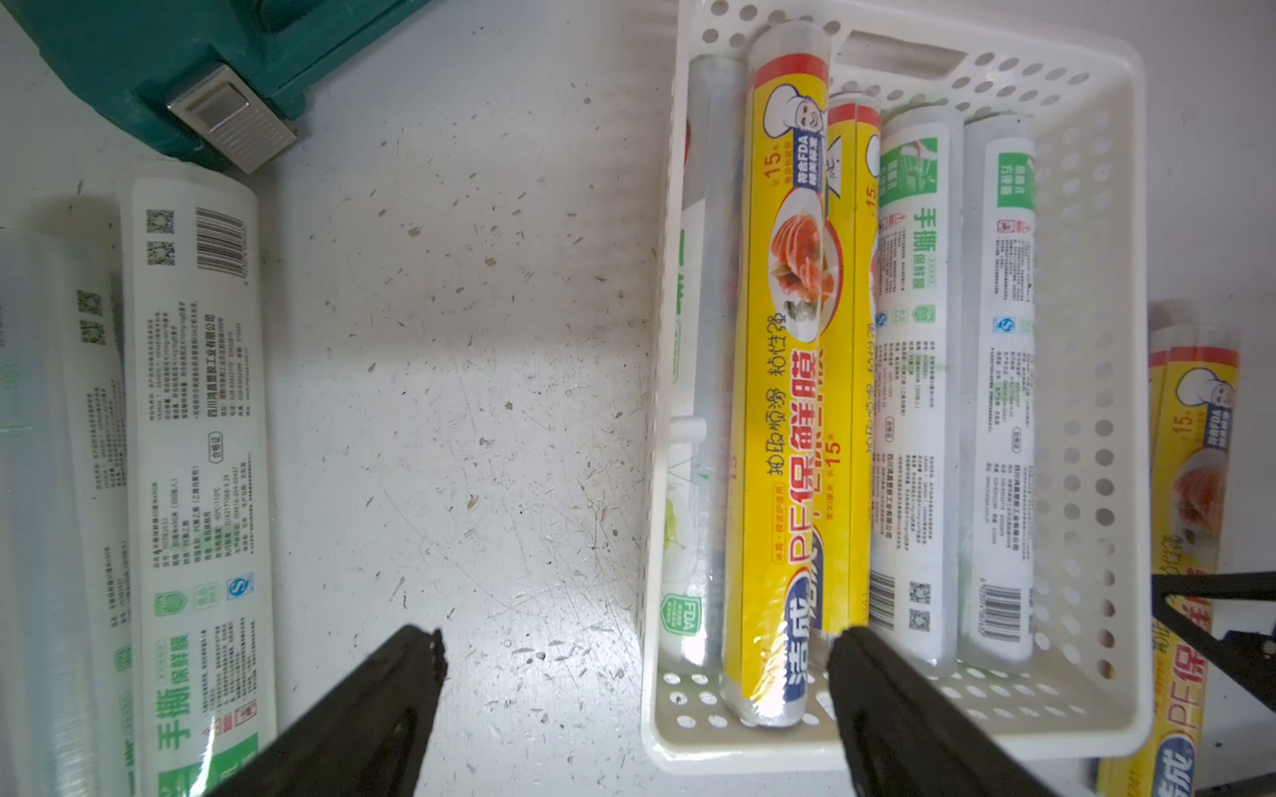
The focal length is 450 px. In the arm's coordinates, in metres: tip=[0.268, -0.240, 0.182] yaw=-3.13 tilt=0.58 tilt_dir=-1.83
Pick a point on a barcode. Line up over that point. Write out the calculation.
Barcode: pixel (219, 230)
Spot straight below the gripper: (586, 513)
Error right in the picture ≈ -0.174 m
Error up in the picture ≈ 0.132 m
Picture right, in the arm's axes = (cos(yaw), sin(yaw)) = (cos(-3.13), sin(-3.13)) = (-1.000, -0.012)
Picture up, in the arm's axes = (-sin(yaw), cos(yaw)) = (0.012, -1.000)
Move = error right × picture right + error up × picture up = -0.174 × (-1.000, -0.012) + 0.132 × (0.012, -1.000) = (0.176, -0.130) m
Goal = tip + move = (0.268, -0.240) + (0.176, -0.130) = (0.444, -0.370) m
Length of the move = √(0.176² + (-0.130)²) = 0.219 m
Lined up before moving (within 0.02 m)? 0.219 ≥ 0.02, so no
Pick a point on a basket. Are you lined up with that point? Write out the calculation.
Basket: pixel (981, 62)
Spot straight below the gripper: (586, 513)
Error right in the picture ≈ 0.207 m
Error up in the picture ≈ 0.232 m
Picture right, in the arm's axes = (cos(yaw), sin(yaw)) = (cos(-3.13), sin(-3.13)) = (-1.000, -0.012)
Picture up, in the arm's axes = (-sin(yaw), cos(yaw)) = (0.012, -1.000)
Move = error right × picture right + error up × picture up = 0.207 × (-1.000, -0.012) + 0.232 × (0.012, -1.000) = (-0.204, -0.234) m
Goal = tip + move = (0.268, -0.240) + (-0.204, -0.234) = (0.064, -0.474) m
Length of the move = √((-0.204)² + (-0.234)²) = 0.310 m
Lined up (within 0.02 m)? 0.310 ≥ 0.02, so no
